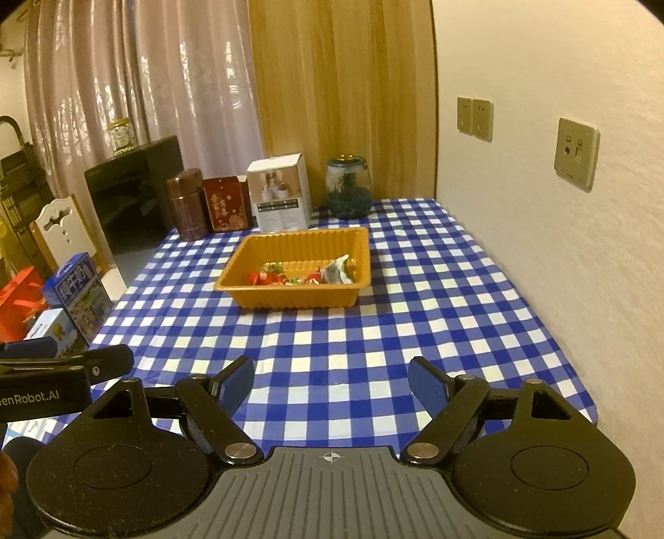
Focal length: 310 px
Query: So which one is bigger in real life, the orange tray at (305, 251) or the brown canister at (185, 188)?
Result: The orange tray
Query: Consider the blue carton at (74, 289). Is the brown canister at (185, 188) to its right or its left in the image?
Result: Right
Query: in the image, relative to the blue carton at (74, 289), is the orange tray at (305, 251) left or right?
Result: Right
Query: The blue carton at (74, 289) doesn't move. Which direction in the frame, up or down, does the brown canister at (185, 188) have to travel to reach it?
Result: Down
